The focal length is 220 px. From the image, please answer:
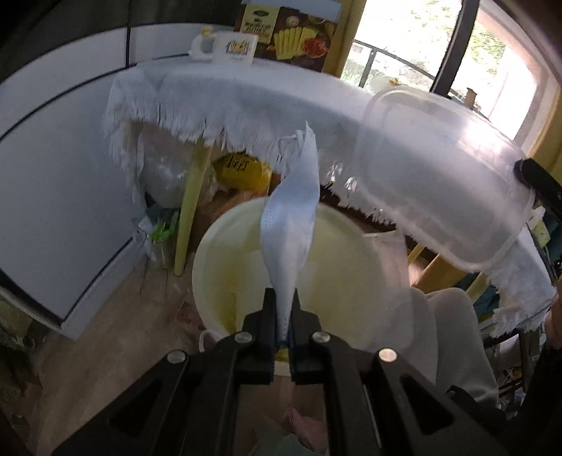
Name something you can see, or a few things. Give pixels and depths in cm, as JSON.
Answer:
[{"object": "fringed tablecloth", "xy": [218, 116], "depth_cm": 27.6}, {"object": "pale bucket", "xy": [345, 275], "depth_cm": 28.5}]

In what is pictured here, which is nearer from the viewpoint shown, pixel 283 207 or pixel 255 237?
pixel 283 207

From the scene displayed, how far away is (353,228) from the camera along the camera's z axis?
28.8 centimetres

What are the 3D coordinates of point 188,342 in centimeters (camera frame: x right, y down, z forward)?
(-31.1, 36.1, 64.7)

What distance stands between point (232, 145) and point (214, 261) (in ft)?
0.581

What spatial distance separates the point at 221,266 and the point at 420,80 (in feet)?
8.564

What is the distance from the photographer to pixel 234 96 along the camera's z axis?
24.8cm

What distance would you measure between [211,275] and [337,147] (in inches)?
8.64

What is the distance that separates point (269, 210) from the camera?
13.6 cm

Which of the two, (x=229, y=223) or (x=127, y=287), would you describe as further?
(x=127, y=287)

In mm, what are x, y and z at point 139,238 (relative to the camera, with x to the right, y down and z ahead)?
(-518, -1, 693)

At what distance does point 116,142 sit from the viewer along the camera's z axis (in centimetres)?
37.4

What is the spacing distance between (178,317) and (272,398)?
431mm

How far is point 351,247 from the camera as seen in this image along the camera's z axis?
11.37 inches

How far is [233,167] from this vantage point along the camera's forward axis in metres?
0.666

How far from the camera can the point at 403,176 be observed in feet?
0.774

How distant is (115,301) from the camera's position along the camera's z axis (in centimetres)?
64.3

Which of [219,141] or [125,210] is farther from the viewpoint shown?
[125,210]
